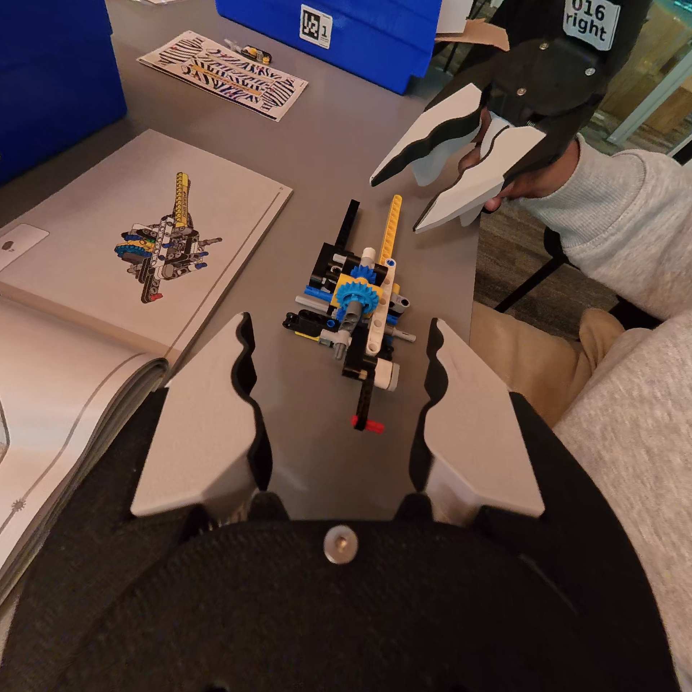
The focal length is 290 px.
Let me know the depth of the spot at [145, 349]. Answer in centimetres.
From the lens, the spot at [145, 349] is about 15.8 cm away.
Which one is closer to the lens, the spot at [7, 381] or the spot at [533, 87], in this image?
Out of the spot at [7, 381] and the spot at [533, 87], closest to the camera is the spot at [7, 381].
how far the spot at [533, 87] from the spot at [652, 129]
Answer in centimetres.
Straight-line distance, the spot at [533, 87] to the spot at [652, 129]: 488.5 cm.
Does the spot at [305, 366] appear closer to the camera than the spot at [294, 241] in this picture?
Yep.
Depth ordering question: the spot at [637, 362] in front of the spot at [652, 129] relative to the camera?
Yep.
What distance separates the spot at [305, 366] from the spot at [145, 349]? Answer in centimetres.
Between the spot at [305, 366] and the spot at [145, 349], the distance is 8.7 cm.
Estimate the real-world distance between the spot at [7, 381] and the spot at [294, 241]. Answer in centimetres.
From the spot at [7, 381] to the spot at [294, 241] it is 17.6 cm.
